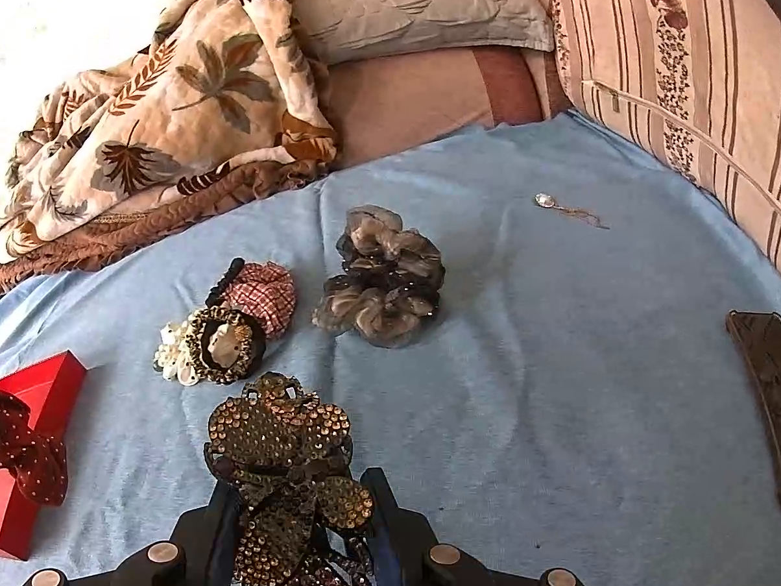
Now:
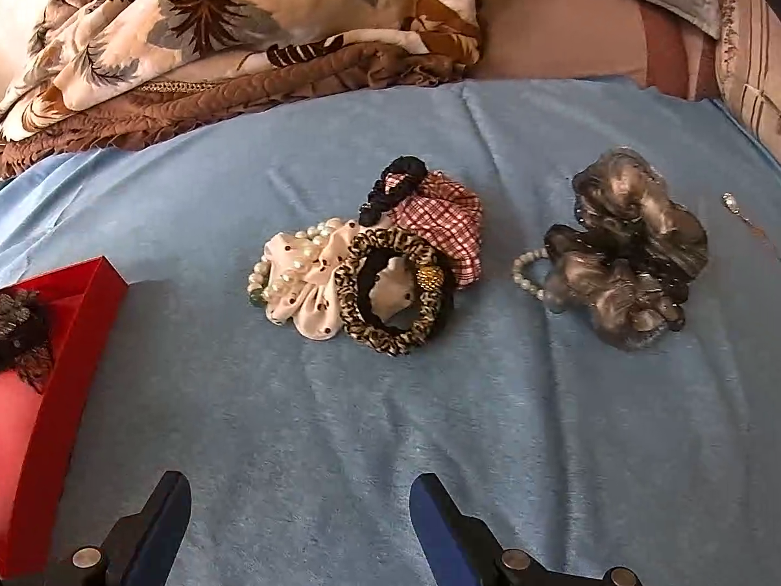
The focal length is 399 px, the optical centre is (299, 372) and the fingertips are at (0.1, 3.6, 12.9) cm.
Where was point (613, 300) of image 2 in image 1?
[366, 314]
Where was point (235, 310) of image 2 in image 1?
[148, 375]
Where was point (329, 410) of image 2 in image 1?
[192, 423]
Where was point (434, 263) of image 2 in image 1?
[242, 323]
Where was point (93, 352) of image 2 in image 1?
[63, 414]
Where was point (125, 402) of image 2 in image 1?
[82, 441]
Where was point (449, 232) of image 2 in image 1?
[256, 302]
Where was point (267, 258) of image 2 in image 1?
[163, 340]
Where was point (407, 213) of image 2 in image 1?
[231, 296]
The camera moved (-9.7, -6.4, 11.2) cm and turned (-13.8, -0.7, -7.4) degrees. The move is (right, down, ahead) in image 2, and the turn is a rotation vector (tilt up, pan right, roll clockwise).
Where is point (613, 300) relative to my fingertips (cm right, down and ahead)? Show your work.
Same point in image 1: (366, 314)
Lens distortion: too large to triangulate
Estimated depth ~ 15.1 cm
Right of the camera ~ 15.8 cm
Down from the camera ~ -3.6 cm
Offset = (right, down, depth) - fingertips = (15.8, -3.6, 15.1) - (0.1, 3.6, 12.9) = (15.7, -7.2, 2.2) cm
Between the fingers? no
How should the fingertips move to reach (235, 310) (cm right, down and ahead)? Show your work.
Same point in image 1: (148, 375)
Lens distortion: too large to triangulate
Estimated depth ~ 24.8 cm
Right of the camera = (x - centre x) * depth / focal length = (235 - 299) * 24.8 / 399 = -4.0 cm
Down from the camera = (y - centre y) * depth / focal length = (310 - 372) * 24.8 / 399 = -3.9 cm
Offset = (right, down, depth) - fingertips = (-4.0, -3.9, 24.8) - (0.1, 3.6, 12.9) = (-4.1, -7.5, 11.9) cm
Between the fingers? no
